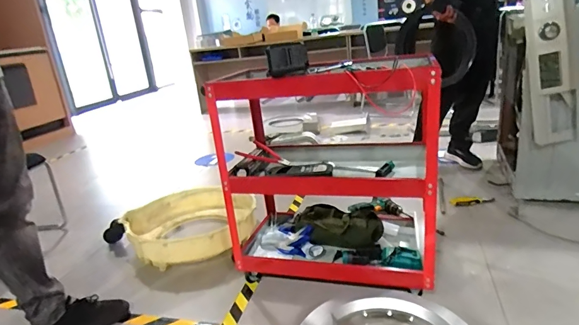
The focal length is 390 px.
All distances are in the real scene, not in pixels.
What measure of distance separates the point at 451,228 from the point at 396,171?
0.478 meters

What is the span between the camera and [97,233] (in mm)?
1813

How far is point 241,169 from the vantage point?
51.38 inches

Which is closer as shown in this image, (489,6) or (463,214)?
(463,214)

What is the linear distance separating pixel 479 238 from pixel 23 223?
1539 millimetres

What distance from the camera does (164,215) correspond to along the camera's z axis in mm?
1831

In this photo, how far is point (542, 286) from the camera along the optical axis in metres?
1.213

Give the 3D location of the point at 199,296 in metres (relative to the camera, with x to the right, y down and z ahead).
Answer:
(-0.309, 0.463, 1.337)

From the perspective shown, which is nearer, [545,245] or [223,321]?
[223,321]

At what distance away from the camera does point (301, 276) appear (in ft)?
4.338

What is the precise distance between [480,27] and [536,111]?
2.323 ft

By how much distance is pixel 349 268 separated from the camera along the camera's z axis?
4.173 ft

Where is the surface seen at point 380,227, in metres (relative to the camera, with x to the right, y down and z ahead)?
(0.313, 0.223, 1.344)

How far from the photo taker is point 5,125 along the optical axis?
41.48 inches

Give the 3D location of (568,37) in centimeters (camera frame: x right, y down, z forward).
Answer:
(99.0, -44.4, 138.1)

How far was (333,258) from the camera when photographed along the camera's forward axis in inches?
54.00

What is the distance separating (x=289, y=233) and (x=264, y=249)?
113mm

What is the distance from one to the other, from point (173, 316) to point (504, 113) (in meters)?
1.878

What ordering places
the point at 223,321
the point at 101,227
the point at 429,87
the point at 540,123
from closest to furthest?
the point at 429,87 < the point at 223,321 < the point at 540,123 < the point at 101,227

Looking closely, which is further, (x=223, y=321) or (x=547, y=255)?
(x=547, y=255)

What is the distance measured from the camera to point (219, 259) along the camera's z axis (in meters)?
1.487

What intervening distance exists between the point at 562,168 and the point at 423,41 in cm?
86.0

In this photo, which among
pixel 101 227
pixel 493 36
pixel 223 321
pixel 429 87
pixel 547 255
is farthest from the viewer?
pixel 493 36
